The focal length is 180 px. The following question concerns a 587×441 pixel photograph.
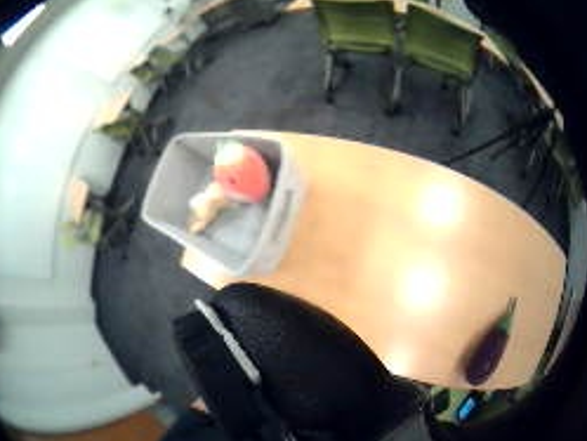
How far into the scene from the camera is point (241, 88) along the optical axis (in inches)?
57.94

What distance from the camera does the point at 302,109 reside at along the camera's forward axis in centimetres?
127.5

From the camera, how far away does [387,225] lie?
386 mm

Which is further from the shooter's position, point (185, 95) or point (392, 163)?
point (185, 95)

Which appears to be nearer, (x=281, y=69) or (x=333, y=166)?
(x=333, y=166)

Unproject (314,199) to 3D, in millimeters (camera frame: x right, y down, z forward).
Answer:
(49, -48, 424)

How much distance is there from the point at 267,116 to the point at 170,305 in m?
1.766

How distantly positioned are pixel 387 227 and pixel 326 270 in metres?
0.157

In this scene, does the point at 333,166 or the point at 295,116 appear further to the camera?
the point at 295,116

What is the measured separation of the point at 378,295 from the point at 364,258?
0.085 metres

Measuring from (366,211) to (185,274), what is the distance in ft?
4.478

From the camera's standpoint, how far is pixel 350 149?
42.8 cm

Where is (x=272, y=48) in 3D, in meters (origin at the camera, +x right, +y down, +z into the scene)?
(-0.090, -1.892, 1.519)

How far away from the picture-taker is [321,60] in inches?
52.65

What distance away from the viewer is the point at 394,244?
1.232ft

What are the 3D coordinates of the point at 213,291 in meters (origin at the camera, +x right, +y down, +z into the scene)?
(-0.536, 0.513, 1.158)

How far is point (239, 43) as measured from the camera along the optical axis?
5.521 feet

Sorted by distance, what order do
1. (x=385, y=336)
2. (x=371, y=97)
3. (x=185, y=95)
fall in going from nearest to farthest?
1. (x=385, y=336)
2. (x=371, y=97)
3. (x=185, y=95)

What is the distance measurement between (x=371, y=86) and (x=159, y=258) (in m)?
2.279

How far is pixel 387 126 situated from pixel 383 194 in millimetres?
1013

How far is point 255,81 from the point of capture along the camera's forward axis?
4.754ft

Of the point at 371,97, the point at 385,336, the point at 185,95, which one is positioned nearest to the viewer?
the point at 385,336

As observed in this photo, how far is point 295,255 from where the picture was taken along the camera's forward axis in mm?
410
